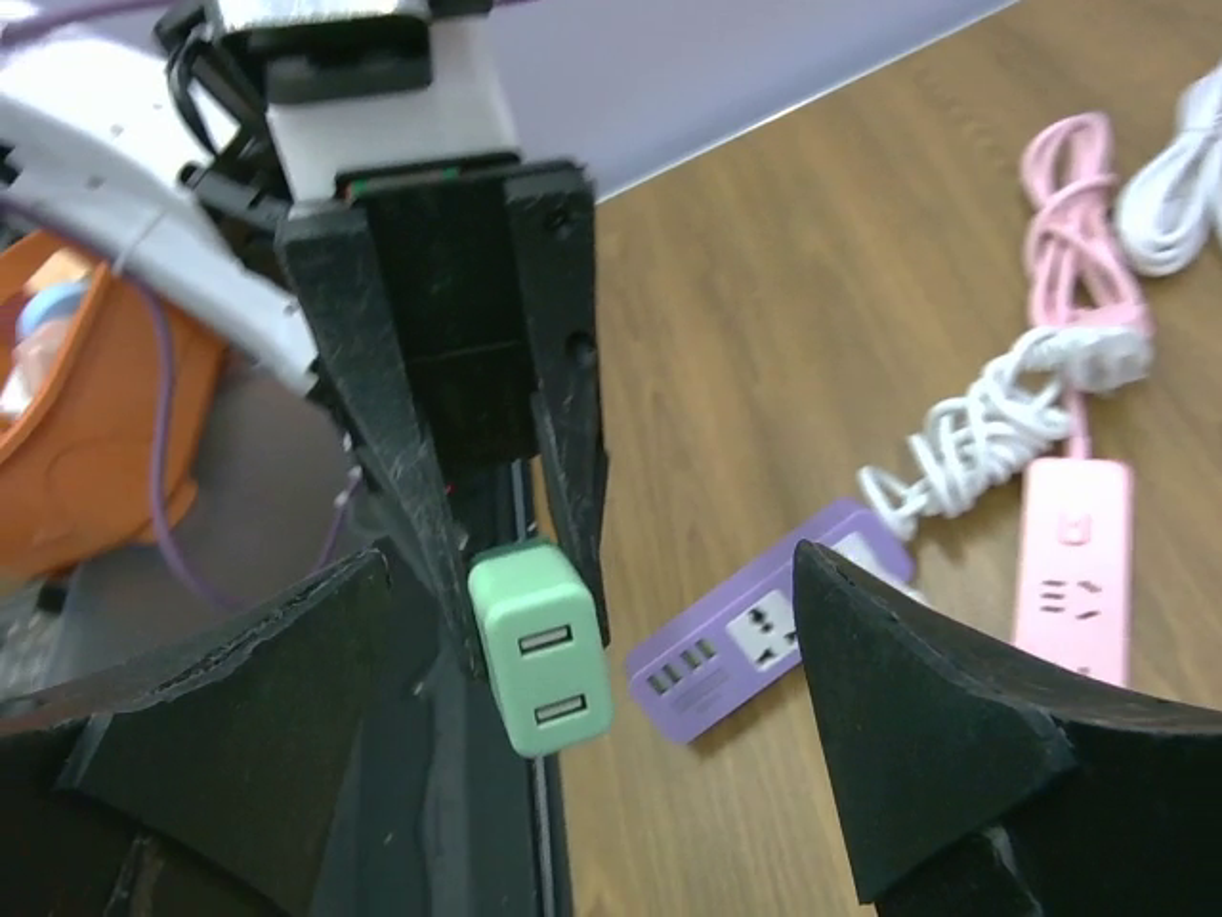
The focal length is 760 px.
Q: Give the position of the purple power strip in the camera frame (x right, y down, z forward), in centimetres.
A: (6.1, 9.4, 39.2)
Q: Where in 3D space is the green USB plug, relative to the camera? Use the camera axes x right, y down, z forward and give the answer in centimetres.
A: (-1.8, 3.5, 17.6)
